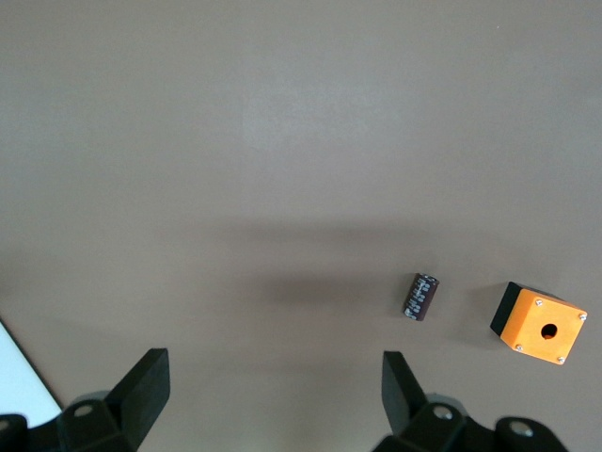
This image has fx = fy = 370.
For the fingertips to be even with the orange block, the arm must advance 11.2 in.
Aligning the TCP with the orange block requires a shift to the right.
